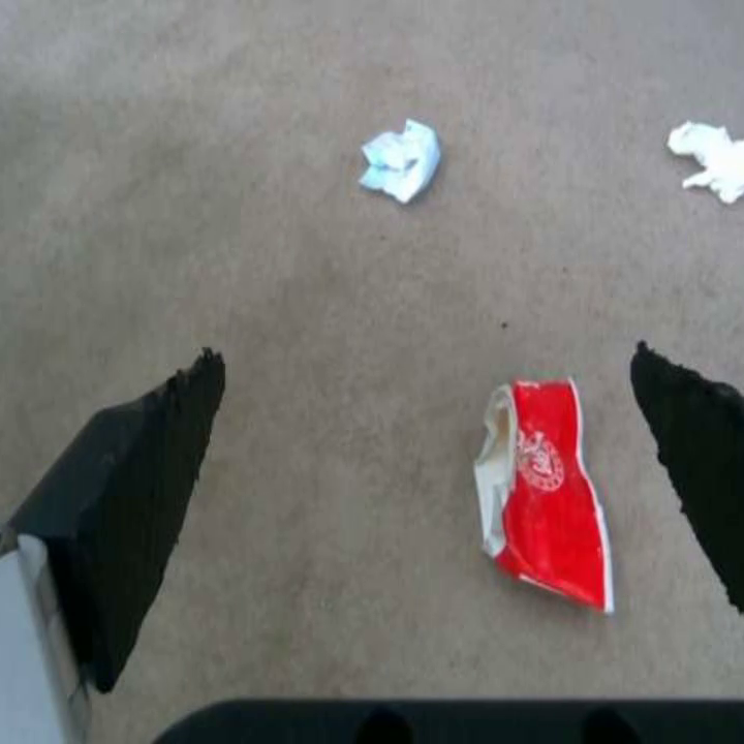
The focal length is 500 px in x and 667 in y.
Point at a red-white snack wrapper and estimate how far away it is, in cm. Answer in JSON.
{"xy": [546, 538], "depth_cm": 37.1}
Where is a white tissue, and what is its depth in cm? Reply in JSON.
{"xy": [736, 163], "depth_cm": 59.6}
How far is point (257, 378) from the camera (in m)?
0.504
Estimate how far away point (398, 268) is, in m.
0.569
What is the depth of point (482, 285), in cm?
54.9
